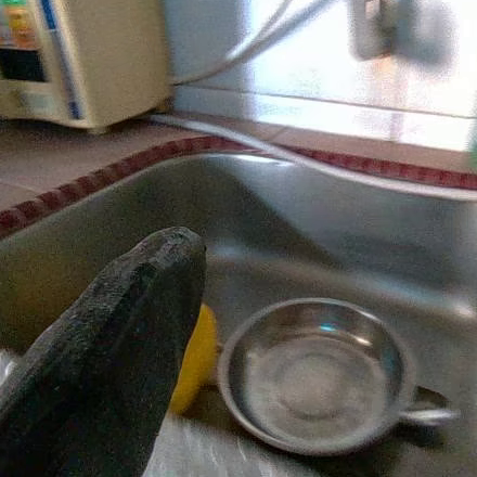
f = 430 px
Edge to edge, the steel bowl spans 15.8cm.
